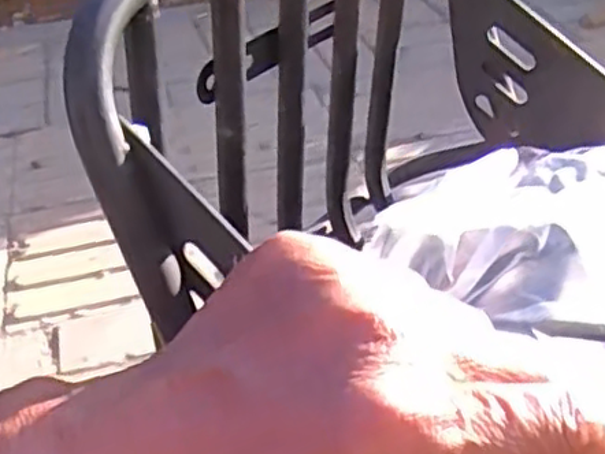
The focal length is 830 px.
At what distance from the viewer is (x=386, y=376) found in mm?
187

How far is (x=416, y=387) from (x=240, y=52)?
173mm

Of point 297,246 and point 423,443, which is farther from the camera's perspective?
point 297,246

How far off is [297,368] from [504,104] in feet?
0.941

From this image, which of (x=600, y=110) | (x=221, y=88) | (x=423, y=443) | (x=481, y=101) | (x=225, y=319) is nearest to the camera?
(x=423, y=443)

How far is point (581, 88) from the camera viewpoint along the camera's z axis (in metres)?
0.407

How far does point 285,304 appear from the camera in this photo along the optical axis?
20.7cm

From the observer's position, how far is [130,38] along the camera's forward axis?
267mm

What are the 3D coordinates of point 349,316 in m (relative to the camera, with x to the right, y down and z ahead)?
(0.011, 0.021, 0.197)

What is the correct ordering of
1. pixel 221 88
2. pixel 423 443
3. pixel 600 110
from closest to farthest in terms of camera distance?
pixel 423 443 < pixel 221 88 < pixel 600 110

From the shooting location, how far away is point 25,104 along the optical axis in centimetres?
153.8

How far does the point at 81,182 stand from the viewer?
4.196ft

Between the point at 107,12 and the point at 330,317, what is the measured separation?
11.8 centimetres

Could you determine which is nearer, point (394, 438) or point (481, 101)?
point (394, 438)

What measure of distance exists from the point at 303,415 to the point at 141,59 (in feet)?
0.457

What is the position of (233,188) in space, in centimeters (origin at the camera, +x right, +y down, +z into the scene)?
(-2.8, -1.6, 34.4)

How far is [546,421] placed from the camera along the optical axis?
0.187 meters

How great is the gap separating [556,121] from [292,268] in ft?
0.835

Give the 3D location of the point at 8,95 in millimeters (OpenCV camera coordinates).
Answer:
(-543, -246, 1568)

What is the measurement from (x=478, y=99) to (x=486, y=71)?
1.6cm

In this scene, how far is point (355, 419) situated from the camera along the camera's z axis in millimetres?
181

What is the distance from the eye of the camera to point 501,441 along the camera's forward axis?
18.3 centimetres

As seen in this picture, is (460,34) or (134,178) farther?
(460,34)
